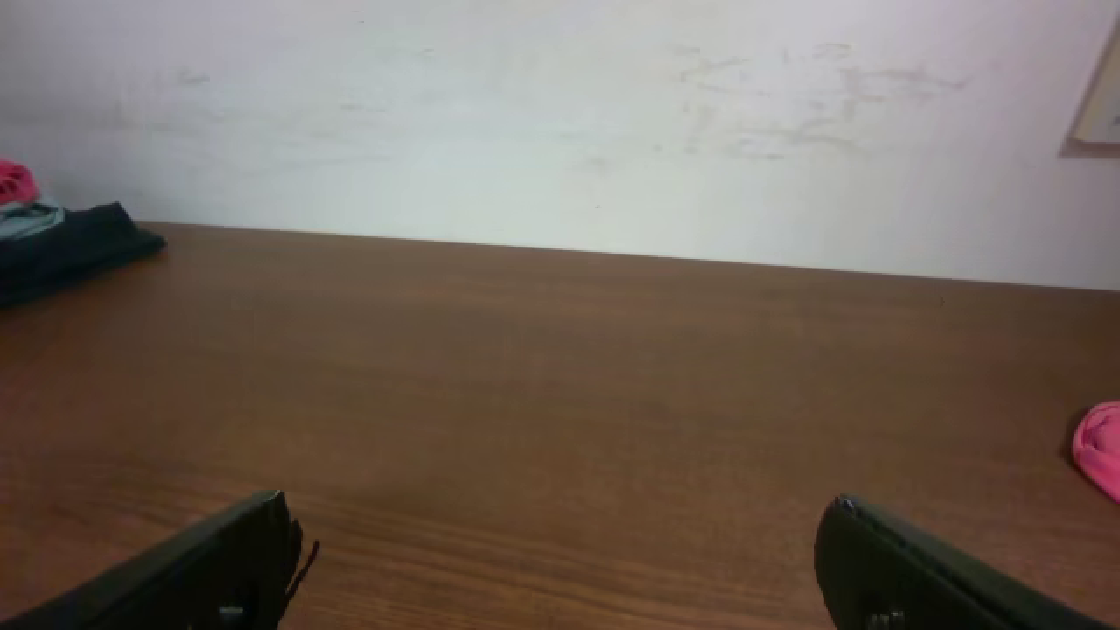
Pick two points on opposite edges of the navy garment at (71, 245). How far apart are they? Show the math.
Real span ≈ 6.2 cm
Edge pixels: (63, 223), (85, 279)
Span in the image = √((85 - 63)² + (279 - 223)²) = 60 px
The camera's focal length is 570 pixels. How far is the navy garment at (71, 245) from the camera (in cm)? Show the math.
Depth = focal length × real span / span in the image = 570 × 6.2 / 60 = 58.9 cm
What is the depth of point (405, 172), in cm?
62.8
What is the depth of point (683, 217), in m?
0.595
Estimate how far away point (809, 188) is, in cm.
55.6
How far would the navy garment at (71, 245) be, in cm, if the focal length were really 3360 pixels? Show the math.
Depth = focal length × real span / span in the image = 3360 × 6.2 / 60 = 347.2 cm
